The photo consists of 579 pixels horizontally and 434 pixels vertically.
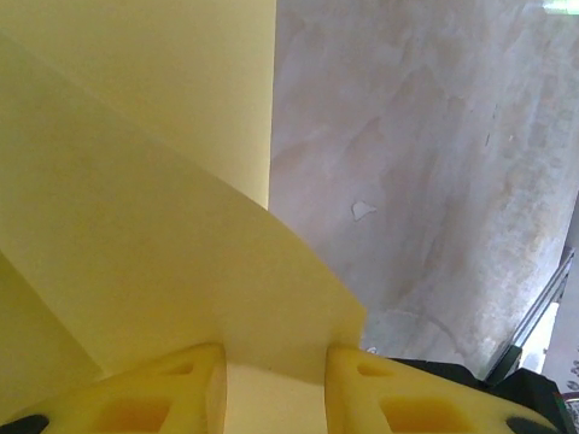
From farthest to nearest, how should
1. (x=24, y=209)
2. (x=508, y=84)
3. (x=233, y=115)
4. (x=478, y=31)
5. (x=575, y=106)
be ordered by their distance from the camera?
1. (x=575, y=106)
2. (x=508, y=84)
3. (x=478, y=31)
4. (x=233, y=115)
5. (x=24, y=209)

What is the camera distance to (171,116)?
3.42 inches

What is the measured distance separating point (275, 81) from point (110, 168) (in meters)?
0.050

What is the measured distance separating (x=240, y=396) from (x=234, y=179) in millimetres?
46

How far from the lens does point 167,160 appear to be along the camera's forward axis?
3.12 inches

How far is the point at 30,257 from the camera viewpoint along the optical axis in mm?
72

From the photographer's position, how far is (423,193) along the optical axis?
0.197 metres

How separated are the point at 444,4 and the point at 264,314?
0.430ft

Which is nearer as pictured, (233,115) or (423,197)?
(233,115)

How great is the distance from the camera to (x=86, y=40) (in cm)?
7.0

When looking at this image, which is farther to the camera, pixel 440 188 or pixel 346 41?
pixel 440 188

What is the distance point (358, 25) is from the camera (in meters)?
0.129

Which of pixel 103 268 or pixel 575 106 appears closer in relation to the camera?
pixel 103 268

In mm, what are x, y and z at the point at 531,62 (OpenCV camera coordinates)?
(133, -85, 260)

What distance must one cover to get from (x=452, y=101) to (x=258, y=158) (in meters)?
0.113

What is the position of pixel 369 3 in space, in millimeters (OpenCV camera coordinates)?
(22, -59, 130)

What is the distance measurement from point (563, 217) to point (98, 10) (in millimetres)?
518

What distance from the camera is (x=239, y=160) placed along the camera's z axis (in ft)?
0.348

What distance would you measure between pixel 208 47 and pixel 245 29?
0.038ft

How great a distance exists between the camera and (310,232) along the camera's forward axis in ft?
0.460

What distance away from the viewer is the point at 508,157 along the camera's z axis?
0.276 metres

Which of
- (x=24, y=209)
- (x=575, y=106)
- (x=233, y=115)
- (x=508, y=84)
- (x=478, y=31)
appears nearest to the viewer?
(x=24, y=209)

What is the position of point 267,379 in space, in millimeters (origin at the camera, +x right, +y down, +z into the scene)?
(-5, 33, 97)
